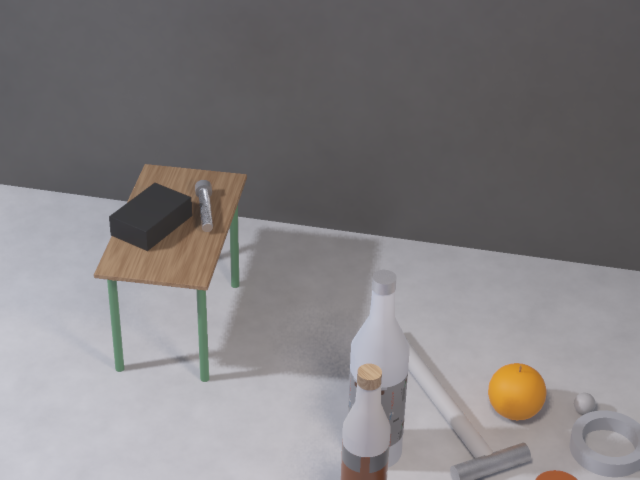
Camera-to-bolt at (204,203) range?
198 centimetres
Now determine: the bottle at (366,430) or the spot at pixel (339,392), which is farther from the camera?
the spot at pixel (339,392)
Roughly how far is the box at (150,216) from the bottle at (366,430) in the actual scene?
46 centimetres
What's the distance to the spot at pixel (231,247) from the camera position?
212 centimetres
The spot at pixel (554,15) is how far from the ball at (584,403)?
56 centimetres
